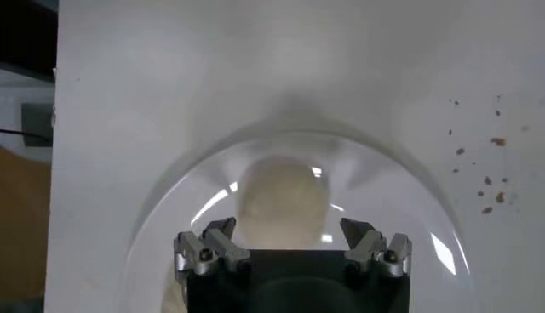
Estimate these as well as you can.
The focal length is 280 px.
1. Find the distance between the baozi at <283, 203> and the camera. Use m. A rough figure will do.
Around 0.27 metres.
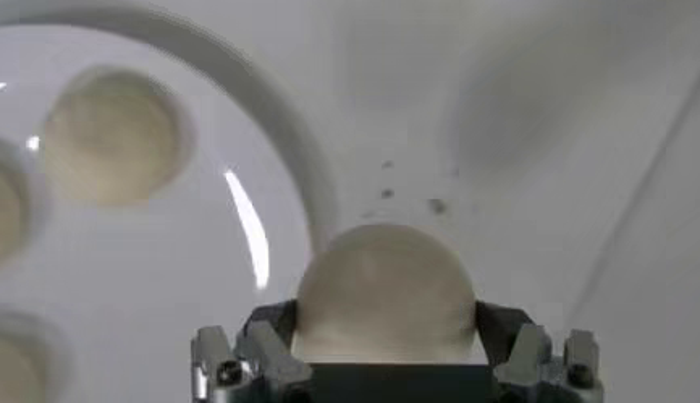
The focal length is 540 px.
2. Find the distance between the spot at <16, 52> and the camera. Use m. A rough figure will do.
Around 0.33 metres.
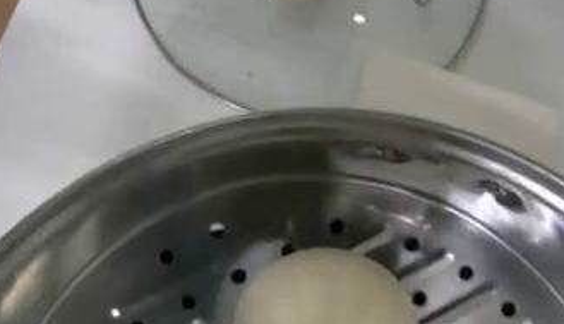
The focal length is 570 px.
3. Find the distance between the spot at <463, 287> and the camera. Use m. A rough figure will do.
Around 0.24 metres.
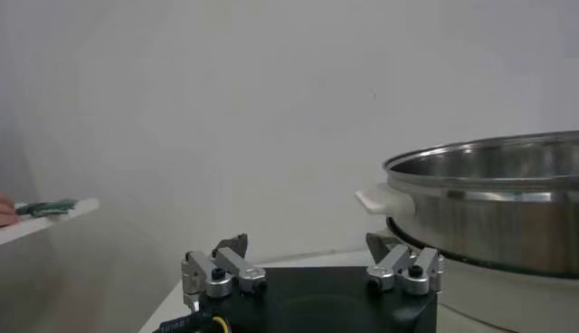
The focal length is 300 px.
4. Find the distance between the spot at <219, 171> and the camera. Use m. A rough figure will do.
Around 0.65 metres.
